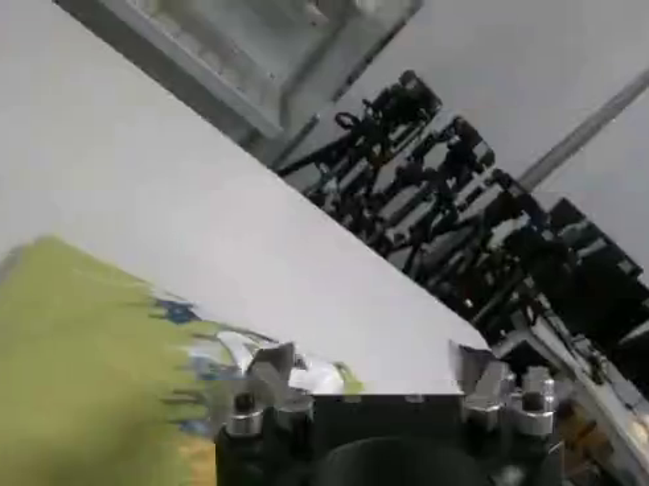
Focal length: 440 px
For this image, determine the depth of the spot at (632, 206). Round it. 81 inches
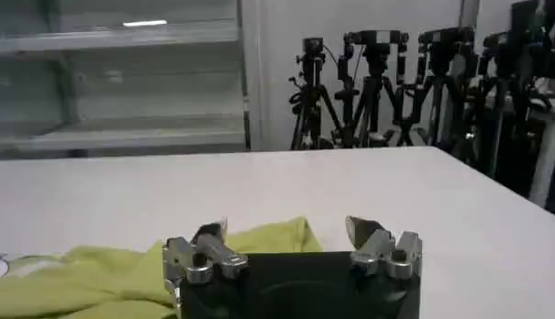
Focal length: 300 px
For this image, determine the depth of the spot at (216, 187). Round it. 20 inches
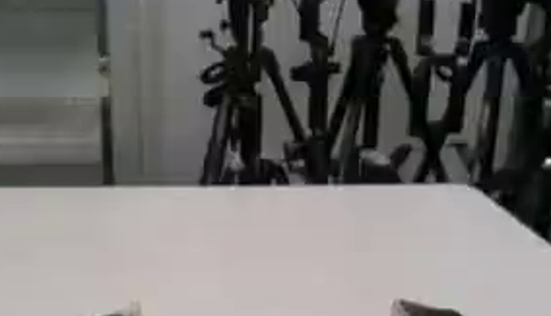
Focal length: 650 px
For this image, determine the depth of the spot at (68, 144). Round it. 44 inches
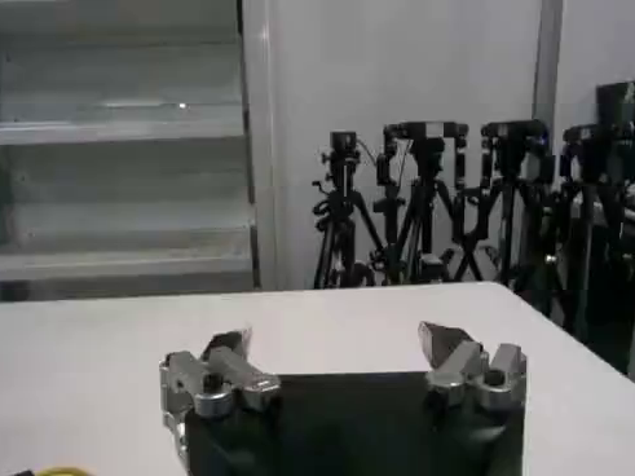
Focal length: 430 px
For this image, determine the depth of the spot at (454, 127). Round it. 52 inches
